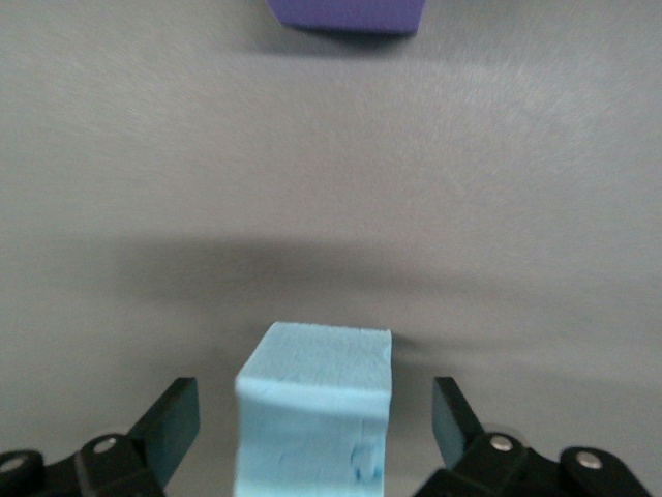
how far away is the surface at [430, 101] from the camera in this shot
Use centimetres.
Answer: ~17.6 centimetres
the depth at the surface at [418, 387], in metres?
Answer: ~0.199 metres
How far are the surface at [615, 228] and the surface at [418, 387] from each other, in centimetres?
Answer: ~11.7 centimetres
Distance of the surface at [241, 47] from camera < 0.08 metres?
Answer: no
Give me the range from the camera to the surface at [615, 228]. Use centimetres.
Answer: ~17.7 centimetres
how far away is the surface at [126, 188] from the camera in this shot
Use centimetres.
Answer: ~19.6 centimetres
